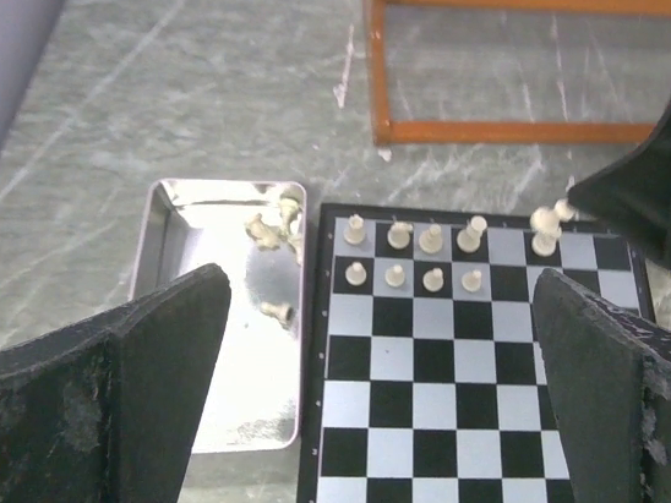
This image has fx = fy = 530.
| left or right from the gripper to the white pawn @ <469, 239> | right |
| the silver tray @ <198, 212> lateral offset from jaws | 0.163 m left |
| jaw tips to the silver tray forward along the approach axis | 0.192 m |
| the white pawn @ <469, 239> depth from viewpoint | 0.436 m |
